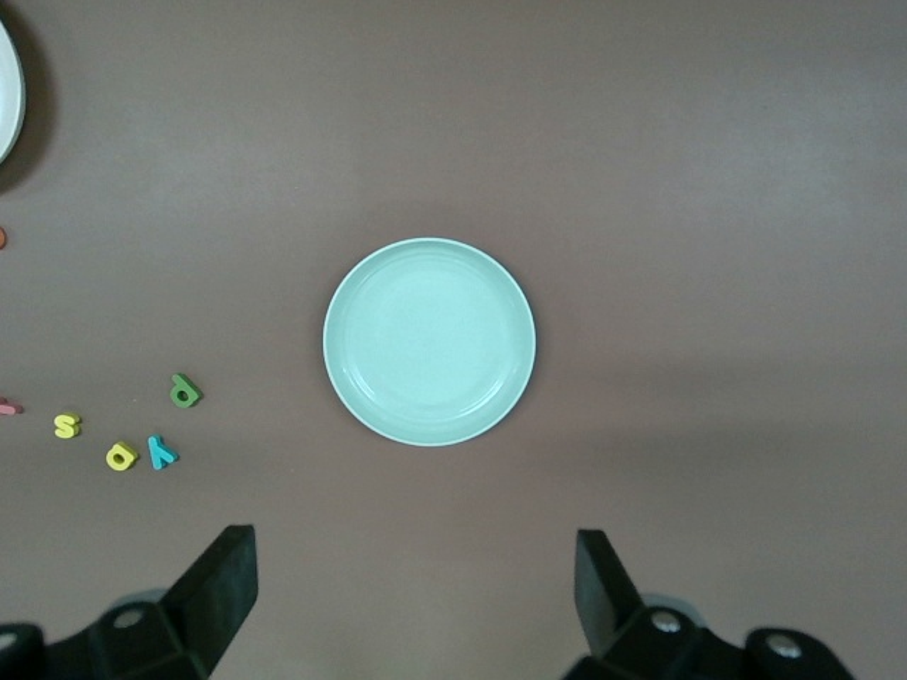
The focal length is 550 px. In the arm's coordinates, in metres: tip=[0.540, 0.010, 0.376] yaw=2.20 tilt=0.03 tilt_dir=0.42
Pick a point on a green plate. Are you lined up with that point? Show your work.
Green plate: pixel (428, 343)
Spot straight below the gripper: (444, 348)
Gap right in the picture ≈ -0.015 m
Gap up in the picture ≈ 0.005 m
Picture right, in the arm's axes = (cos(yaw), sin(yaw)) = (cos(2.20), sin(2.20)) = (-0.589, 0.808)
Picture up, in the arm's axes = (-sin(yaw), cos(yaw)) = (-0.808, -0.589)
Move = gap right × picture right + gap up × picture up = -0.015 × (-0.589, 0.808) + 0.005 × (-0.808, -0.589) = (0.005, -0.015) m
New position = tip + move = (0.540, 0.010) + (0.005, -0.015) = (0.545, -0.005) m
Length of the move = √(0.005² + (-0.015)²) = 0.016 m
Lined up (within 0.02 m)? 0.016 < 0.02, so yes
